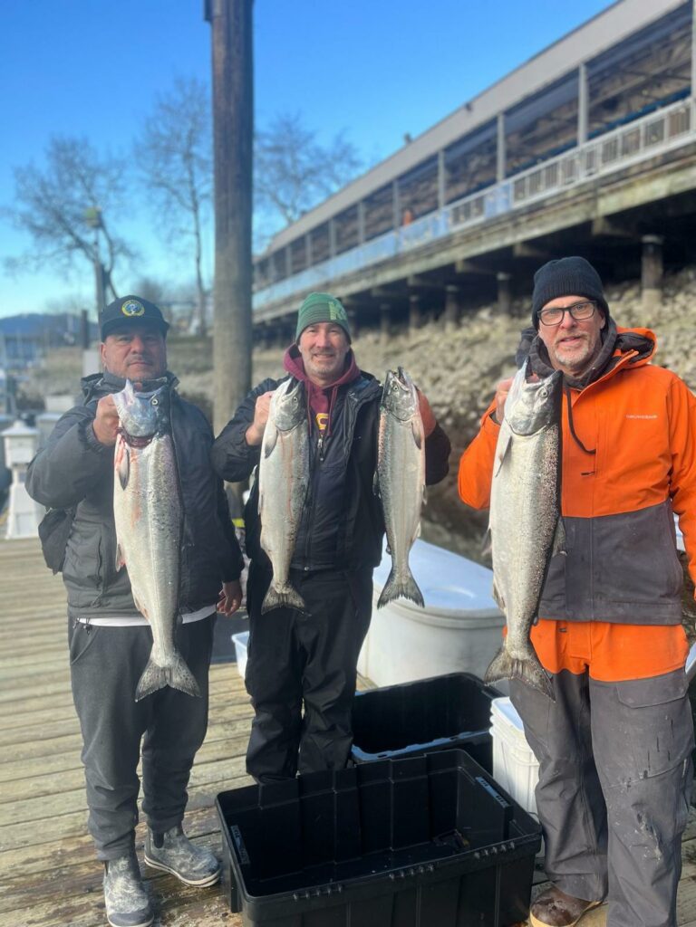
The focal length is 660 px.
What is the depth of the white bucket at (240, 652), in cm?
429.7
